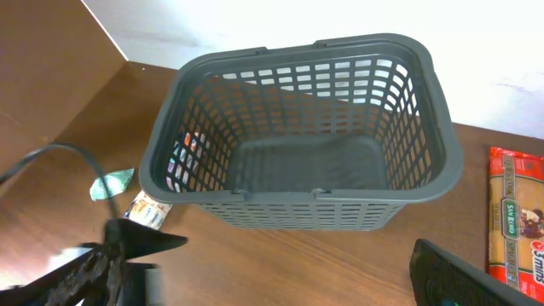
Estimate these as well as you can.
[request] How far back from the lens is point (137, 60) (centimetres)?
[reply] 106 cm
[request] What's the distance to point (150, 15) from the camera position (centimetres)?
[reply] 80 cm
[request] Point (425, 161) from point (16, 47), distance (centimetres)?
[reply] 105 cm
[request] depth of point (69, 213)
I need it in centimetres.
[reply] 74 cm
